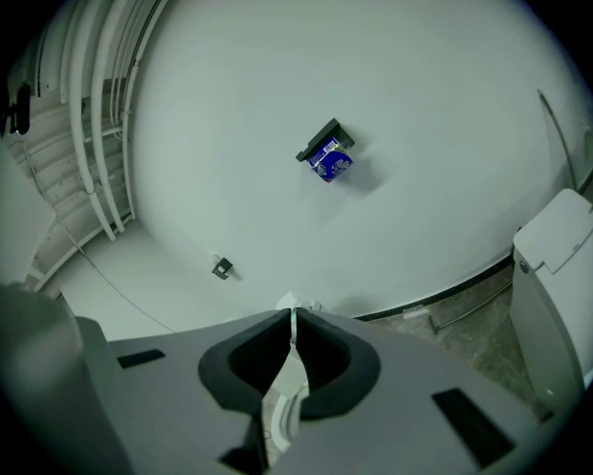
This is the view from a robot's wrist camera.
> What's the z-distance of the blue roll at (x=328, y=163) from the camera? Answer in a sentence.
The blue roll at (x=328, y=163) lies at roughly 37.9 centimeters from the camera.
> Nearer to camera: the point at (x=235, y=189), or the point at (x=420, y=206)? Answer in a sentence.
The point at (x=235, y=189) and the point at (x=420, y=206) differ in depth, and the closer of them is the point at (x=420, y=206).
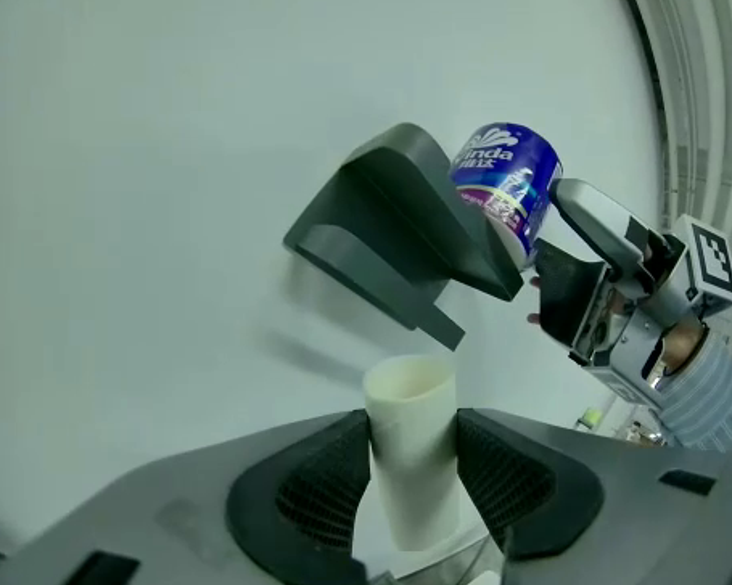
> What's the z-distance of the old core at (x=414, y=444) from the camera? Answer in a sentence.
The old core at (x=414, y=444) lies at roughly 8.2 centimeters from the camera.
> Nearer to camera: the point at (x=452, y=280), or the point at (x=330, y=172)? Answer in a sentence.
The point at (x=452, y=280) and the point at (x=330, y=172) differ in depth, and the closer of them is the point at (x=330, y=172).
